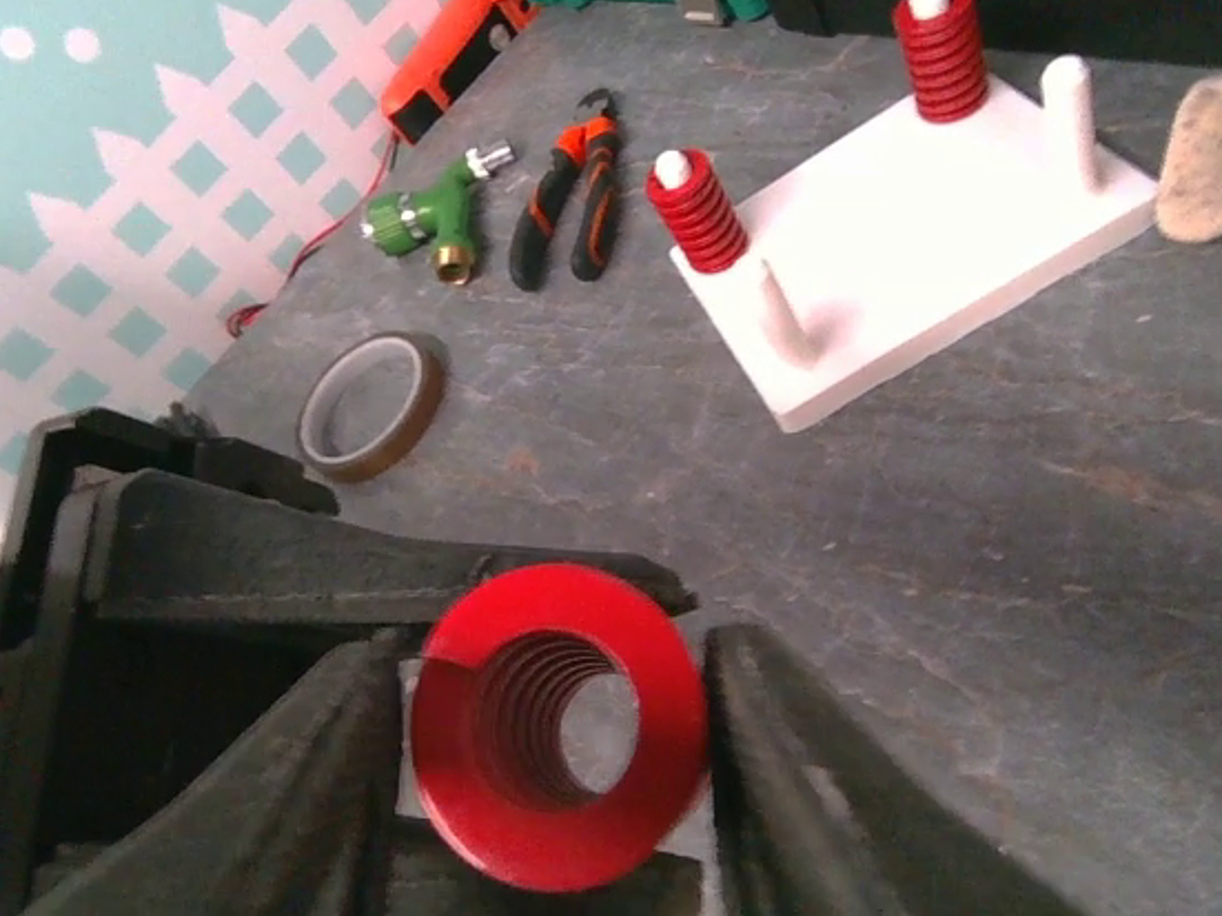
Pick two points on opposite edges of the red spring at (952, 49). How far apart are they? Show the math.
True span ≈ 2.8 cm
Opposite edges: (906, 57), (980, 45)
Apparent span = √((980 - 906)² + (57 - 45)²) = 75 px
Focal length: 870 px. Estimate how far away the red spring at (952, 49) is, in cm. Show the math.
Depth = focal length × true span / apparent span = 870 × 2.8 / 75 = 32.5 cm
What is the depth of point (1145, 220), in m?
0.30
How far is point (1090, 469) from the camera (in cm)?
27.6
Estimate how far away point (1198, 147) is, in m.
0.28
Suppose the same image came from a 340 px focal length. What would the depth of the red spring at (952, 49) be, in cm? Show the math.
Depth = focal length × true span / apparent span = 340 × 2.8 / 75 = 12.7 cm
